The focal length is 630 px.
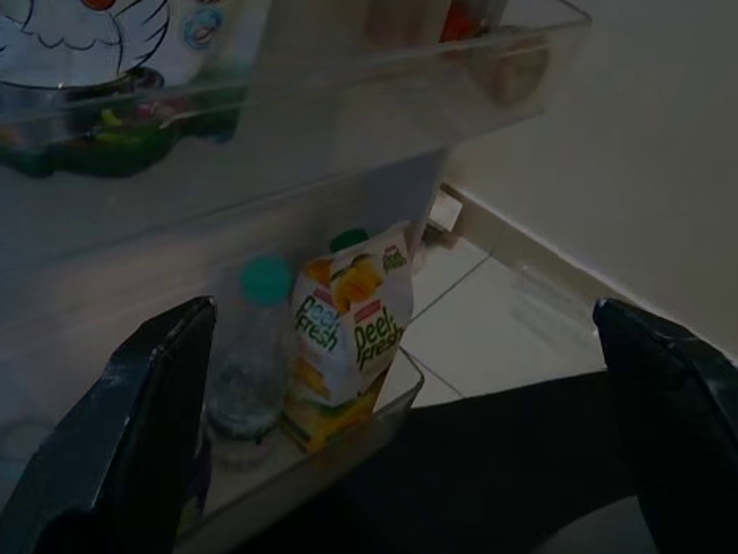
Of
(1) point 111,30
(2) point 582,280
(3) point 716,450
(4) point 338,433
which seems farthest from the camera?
(2) point 582,280

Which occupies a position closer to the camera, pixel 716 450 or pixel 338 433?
pixel 716 450

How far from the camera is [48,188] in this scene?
22.2 cm

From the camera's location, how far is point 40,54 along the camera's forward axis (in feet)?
0.70

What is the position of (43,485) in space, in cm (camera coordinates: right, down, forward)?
(-3.6, 2.3, 6.9)

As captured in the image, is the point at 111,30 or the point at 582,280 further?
the point at 582,280

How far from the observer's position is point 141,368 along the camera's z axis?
85 millimetres

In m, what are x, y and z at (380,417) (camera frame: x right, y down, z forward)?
(0.011, 0.129, 0.588)

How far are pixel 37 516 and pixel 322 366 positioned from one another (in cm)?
42.7

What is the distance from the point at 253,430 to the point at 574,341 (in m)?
0.84

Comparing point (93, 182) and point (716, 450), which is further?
point (93, 182)

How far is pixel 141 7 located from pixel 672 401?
21.1cm

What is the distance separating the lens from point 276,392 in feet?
1.65

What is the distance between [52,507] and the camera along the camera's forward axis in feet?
0.22

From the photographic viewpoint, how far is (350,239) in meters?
0.48

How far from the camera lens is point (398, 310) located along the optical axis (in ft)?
1.64

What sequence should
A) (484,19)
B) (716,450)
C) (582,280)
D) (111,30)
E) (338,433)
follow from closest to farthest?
1. (716,450)
2. (111,30)
3. (484,19)
4. (338,433)
5. (582,280)

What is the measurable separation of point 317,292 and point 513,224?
2.830ft

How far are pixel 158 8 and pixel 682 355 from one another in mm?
208

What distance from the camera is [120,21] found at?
0.704ft

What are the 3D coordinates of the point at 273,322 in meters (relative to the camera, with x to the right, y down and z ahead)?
(-0.069, 0.033, 0.455)

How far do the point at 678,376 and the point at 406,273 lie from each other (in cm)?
41.4

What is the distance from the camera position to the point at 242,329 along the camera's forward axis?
0.45 m
